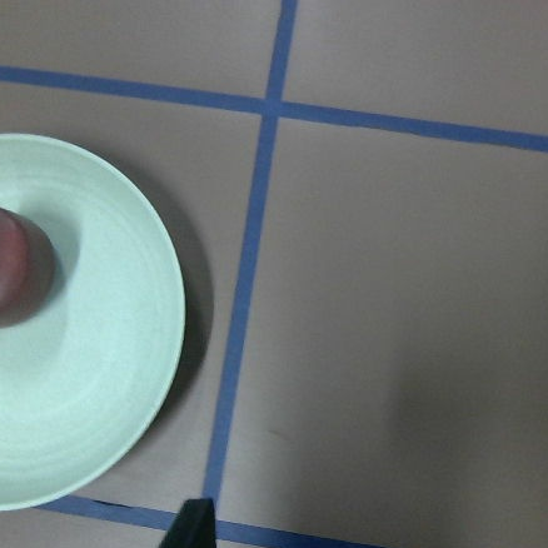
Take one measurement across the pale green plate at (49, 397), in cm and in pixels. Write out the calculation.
Physical size ≈ 18.8 cm
Edge pixels: (61, 142), (61, 494)
Size in the image = 494 - 142 = 352 px
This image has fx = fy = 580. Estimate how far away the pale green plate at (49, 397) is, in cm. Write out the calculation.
Distance = focal length · physical size / size in the image = 580 · 18.8 / 352 = 31.0 cm
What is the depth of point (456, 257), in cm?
32.8
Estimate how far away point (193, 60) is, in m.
0.348
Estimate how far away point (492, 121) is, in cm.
33.7
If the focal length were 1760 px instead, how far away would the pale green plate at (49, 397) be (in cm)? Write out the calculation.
Distance = focal length · physical size / size in the image = 1760 · 18.8 / 352 = 94.0 cm
